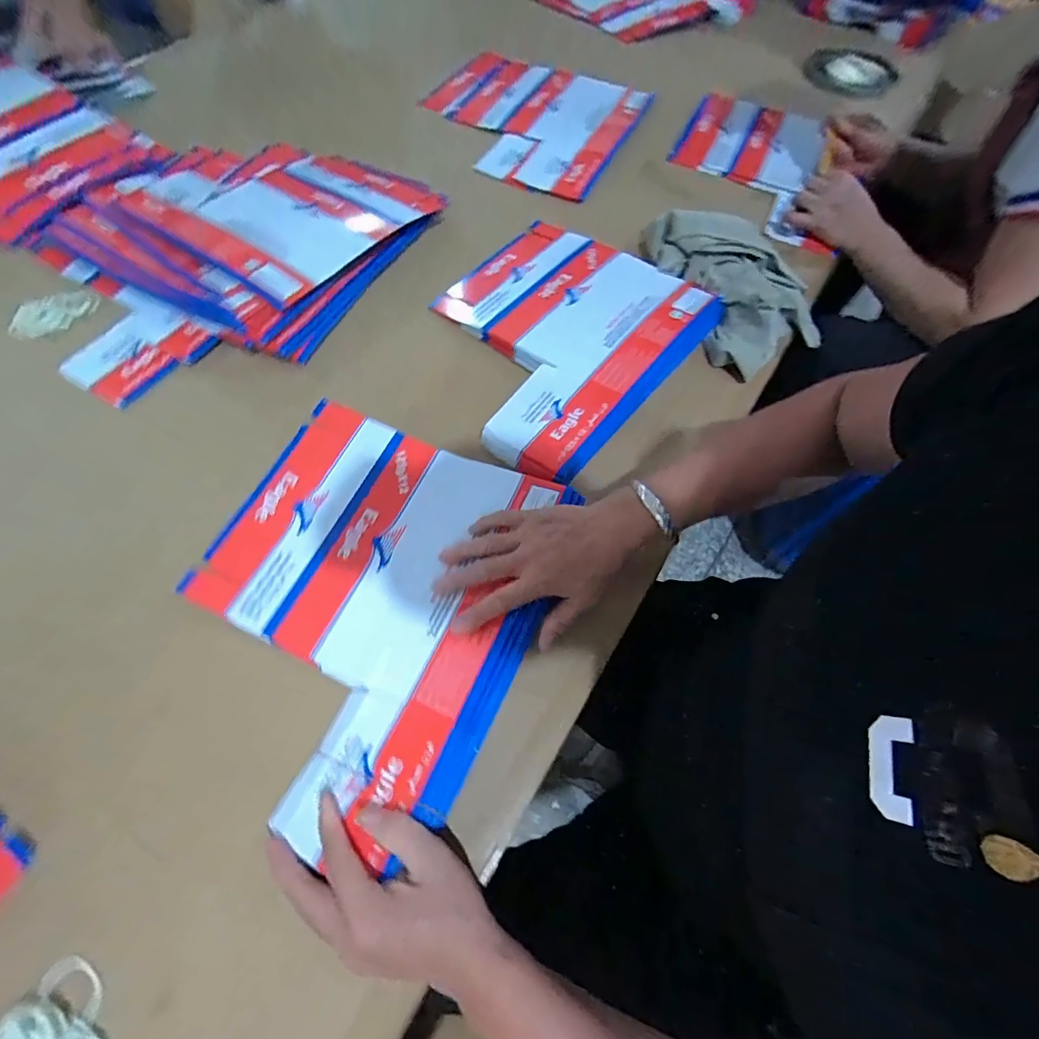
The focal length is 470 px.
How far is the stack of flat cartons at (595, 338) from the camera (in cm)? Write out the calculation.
Opposite edges: (657, 268), (486, 450)
True span ≈ 30.0 cm
Span in pixels = √((657 − 486)² + (450 − 268)²) = 250 px
Depth = focal length × true span ÷ span in pixels = 470 × 30.0 ÷ 250 = 56.4 cm
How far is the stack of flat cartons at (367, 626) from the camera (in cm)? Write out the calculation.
Opposite edges: (501, 467), (310, 868)
True span ≈ 38.8 cm
Span in pixels = √((501 − 310)² + (868 − 467)²) = 444 px
Depth = focal length × true span ÷ span in pixels = 470 × 38.8 ÷ 444 = 41.1 cm
